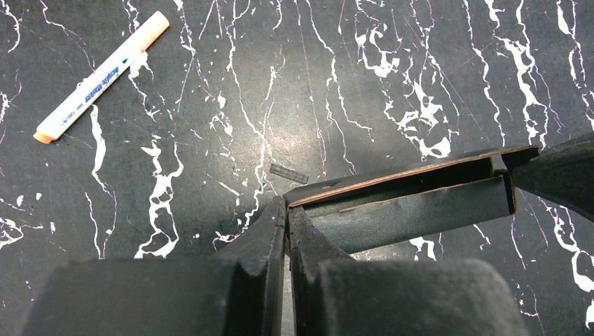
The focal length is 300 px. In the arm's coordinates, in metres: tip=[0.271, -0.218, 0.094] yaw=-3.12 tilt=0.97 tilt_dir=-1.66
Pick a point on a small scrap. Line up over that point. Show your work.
Small scrap: pixel (279, 171)
Spot straight below the gripper: (271, 203)
Gap right in the picture ≈ 0.006 m
Gap up in the picture ≈ 0.024 m
Picture right, in the arm's axes = (cos(yaw), sin(yaw)) = (cos(-3.12), sin(-3.12)) = (-1.000, -0.022)
Picture up, in the arm's axes = (-sin(yaw), cos(yaw)) = (0.022, -1.000)
Move = gap right * picture right + gap up * picture up = 0.006 * (-1.000, -0.022) + 0.024 * (0.022, -1.000) = (-0.005, -0.024) m
New position = tip + move = (0.271, -0.218) + (-0.005, -0.024) = (0.266, -0.242) m
Distance to move = sqrt((-0.005)^2 + (-0.024)^2) = 0.025 m
Lined up already (within 0.02 m)? 0.025 >= 0.02, so no
